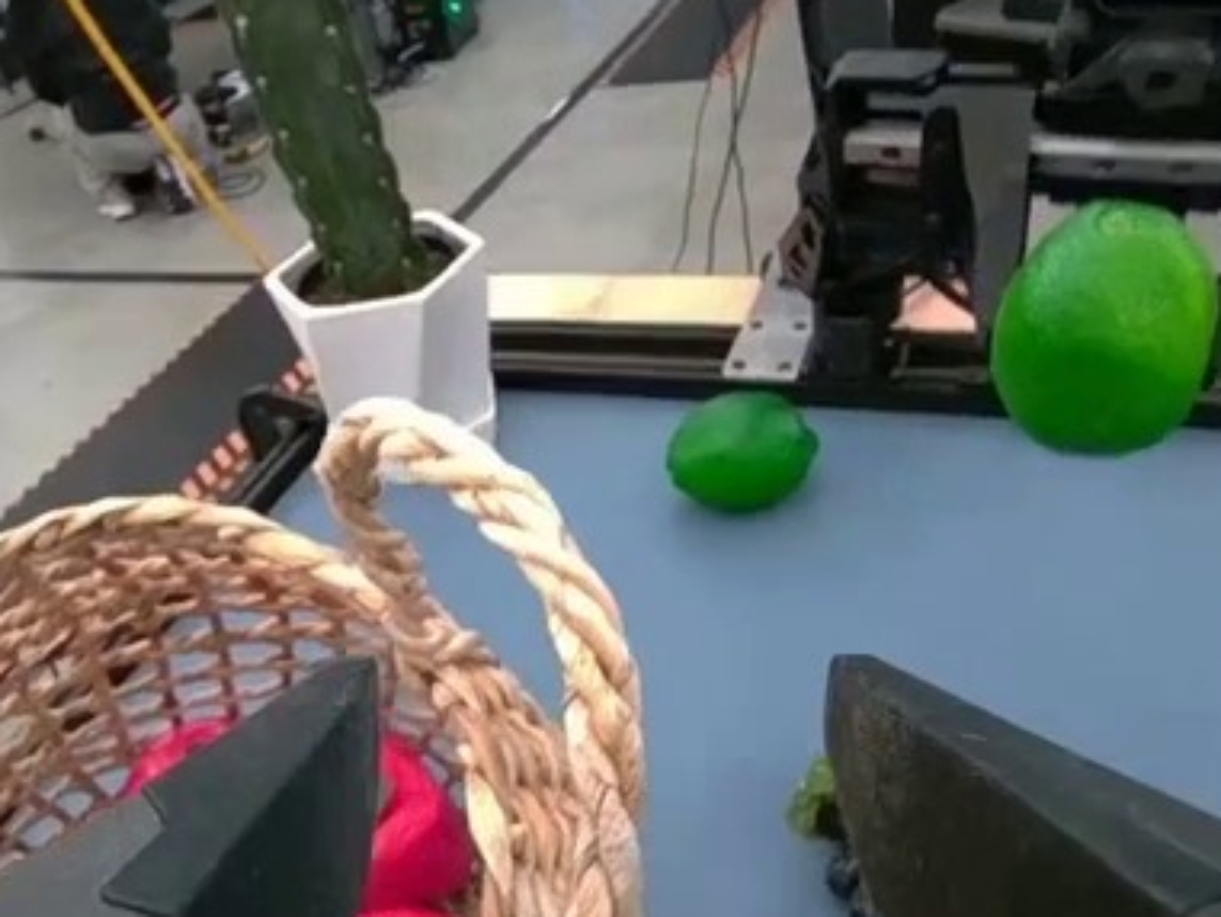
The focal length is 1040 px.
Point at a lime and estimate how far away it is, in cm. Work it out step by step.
Location: (1110, 309)
Opposite edges: (1075, 451), (1137, 205)
Apparent span = sqrt((1137 - 1075)^2 + (451 - 205)^2) = 254 px
Physical span: about 6.0 cm
Distance = focal length * physical span / apparent span = 1040 * 6.0 / 254 = 24.6 cm
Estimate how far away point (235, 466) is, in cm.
77.5
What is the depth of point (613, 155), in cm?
338.8
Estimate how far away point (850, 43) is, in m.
0.584
